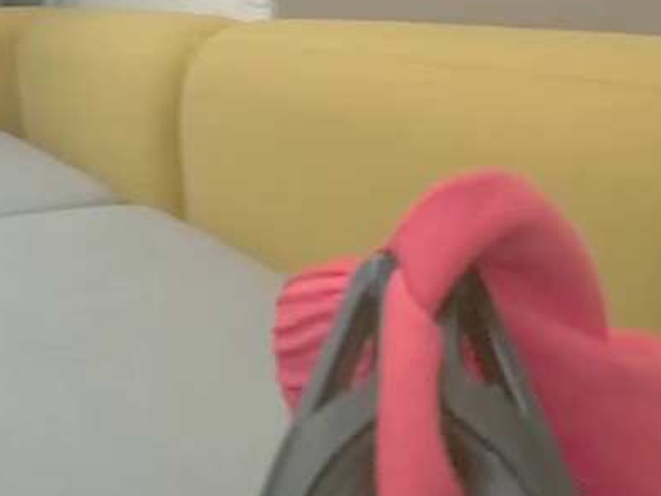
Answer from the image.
If I'm looking through this camera, how far away is the spot at pixel column 648, row 140 (mm)?
Answer:
~687 mm
If I'm looking through this camera, how far away is the spot at pixel column 9, row 90 (mm)?
Answer:
~2473 mm
If I'm looking through this camera, how far away is the spot at pixel column 78, row 385 (mm)?
Answer:
~784 mm
If I'm looking through this camera, how far away is the spot at pixel column 216, row 208 (mm)?
Answer:
~1457 mm
